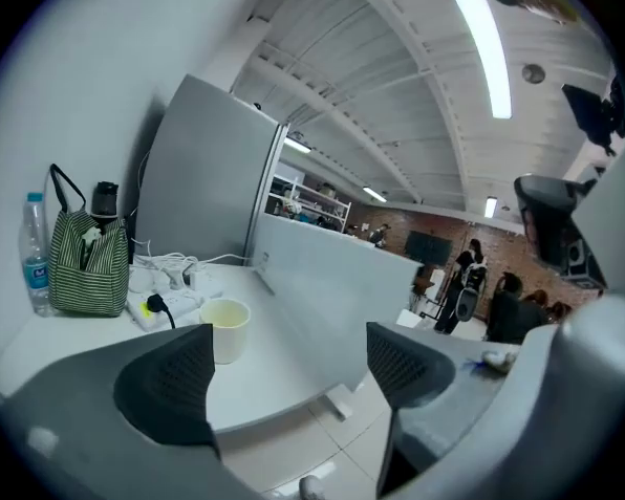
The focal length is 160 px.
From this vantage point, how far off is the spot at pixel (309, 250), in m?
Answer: Approximately 0.376 metres.
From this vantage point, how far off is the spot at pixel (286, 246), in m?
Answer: Approximately 0.466 metres.
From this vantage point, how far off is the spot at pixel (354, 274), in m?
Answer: Approximately 0.264 metres.
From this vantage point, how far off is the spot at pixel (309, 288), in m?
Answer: Approximately 0.363 metres.
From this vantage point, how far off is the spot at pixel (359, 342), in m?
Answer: Approximately 0.240 metres.
